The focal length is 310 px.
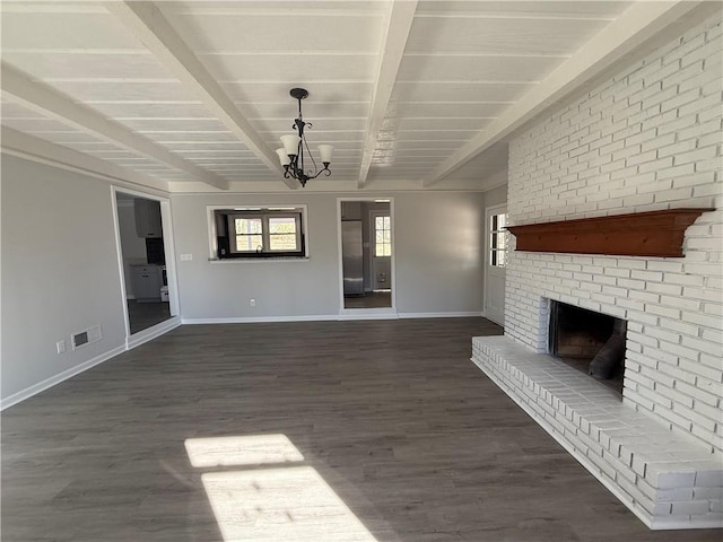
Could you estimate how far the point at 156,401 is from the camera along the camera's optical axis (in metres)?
2.80

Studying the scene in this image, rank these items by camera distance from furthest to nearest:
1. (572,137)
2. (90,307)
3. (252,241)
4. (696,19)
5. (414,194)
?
(252,241)
(414,194)
(90,307)
(572,137)
(696,19)

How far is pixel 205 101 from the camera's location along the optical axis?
2.08m

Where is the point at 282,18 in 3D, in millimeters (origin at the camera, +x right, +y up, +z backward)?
(-377, 1214, -1496)

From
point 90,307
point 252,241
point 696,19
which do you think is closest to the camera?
point 696,19

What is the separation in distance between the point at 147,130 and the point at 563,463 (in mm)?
4181

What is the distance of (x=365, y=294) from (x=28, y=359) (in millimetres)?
6117

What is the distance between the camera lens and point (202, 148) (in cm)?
343

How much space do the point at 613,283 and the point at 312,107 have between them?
8.23ft

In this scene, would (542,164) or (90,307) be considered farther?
(90,307)

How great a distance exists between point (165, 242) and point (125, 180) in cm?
137

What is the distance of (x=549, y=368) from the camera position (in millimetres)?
2625

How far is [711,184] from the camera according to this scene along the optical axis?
1538 millimetres

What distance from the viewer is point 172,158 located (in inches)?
145

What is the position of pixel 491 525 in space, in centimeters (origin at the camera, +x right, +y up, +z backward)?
(64, -125, -152)

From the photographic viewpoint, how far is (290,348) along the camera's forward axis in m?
4.15

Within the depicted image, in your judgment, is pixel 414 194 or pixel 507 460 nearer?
pixel 507 460

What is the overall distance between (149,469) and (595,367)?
3261 mm

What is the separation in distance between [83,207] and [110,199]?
45 cm

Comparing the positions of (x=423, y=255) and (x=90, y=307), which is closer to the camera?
(x=90, y=307)

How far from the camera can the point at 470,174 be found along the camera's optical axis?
5008 mm

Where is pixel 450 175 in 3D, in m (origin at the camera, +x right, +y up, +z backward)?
(1.43, 1.54, -5.00)

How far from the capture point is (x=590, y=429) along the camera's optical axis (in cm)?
187
